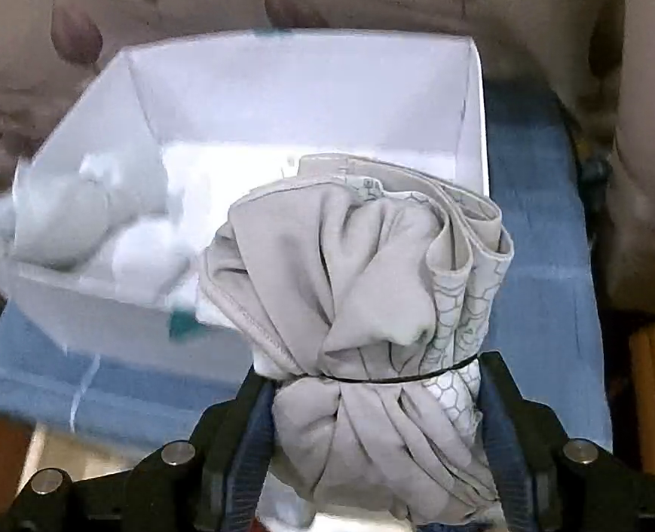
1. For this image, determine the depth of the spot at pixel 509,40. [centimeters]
34.2 centimeters
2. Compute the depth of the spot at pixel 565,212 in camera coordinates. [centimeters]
33.8 centimeters
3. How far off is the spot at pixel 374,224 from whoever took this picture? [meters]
0.108 meters
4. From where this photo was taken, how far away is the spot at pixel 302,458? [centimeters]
10.5 centimeters
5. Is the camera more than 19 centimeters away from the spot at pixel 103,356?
Yes
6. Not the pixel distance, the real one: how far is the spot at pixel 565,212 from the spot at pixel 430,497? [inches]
12.0 inches
